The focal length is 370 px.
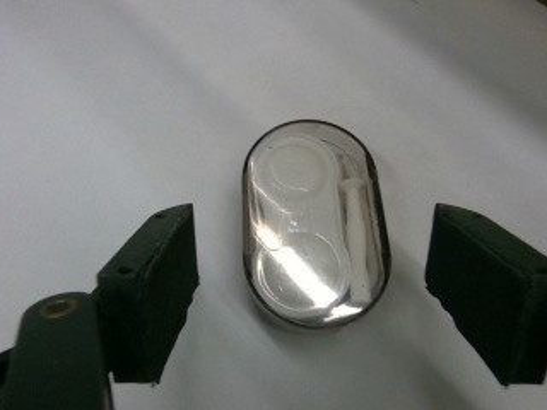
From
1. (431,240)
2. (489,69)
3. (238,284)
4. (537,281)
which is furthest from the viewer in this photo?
(489,69)

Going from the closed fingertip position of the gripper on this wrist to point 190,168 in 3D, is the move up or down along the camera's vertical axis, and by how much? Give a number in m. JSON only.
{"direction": "up", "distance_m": 0.019}

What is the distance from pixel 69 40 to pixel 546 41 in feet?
0.643

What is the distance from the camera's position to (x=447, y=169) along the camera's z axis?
0.417 feet

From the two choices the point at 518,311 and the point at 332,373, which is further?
the point at 332,373

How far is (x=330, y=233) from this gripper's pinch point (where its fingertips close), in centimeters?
1.1

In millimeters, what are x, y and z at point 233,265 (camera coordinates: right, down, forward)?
(-12, 19, 115)

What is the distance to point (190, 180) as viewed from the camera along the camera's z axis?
0.126m

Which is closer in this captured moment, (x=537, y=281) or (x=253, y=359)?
(x=537, y=281)

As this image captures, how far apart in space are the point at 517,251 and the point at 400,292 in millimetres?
47

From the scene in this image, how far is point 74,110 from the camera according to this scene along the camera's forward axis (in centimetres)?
13.8

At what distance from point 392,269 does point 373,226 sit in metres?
0.019

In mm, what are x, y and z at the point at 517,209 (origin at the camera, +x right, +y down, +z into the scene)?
(81, 1, 121)

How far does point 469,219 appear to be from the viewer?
82 millimetres

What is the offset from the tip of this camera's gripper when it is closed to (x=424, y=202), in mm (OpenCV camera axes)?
(40, -7, 10)

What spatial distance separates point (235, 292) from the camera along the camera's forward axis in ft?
0.367

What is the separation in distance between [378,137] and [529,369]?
86mm

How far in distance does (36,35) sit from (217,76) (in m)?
0.079

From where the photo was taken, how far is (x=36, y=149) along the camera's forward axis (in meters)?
0.132

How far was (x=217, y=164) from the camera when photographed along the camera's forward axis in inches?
5.07

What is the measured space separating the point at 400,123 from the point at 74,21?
140mm

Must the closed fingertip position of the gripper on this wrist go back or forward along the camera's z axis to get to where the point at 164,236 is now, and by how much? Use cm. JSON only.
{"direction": "back", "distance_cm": 3.7}

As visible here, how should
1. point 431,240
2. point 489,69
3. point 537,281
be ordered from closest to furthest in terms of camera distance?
point 537,281, point 431,240, point 489,69

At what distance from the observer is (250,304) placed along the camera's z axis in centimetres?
11.0

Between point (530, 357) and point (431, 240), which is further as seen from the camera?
point (431, 240)

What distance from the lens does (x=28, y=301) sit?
11.1 centimetres

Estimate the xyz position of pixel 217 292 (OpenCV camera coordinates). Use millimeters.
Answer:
(-17, 26, 112)
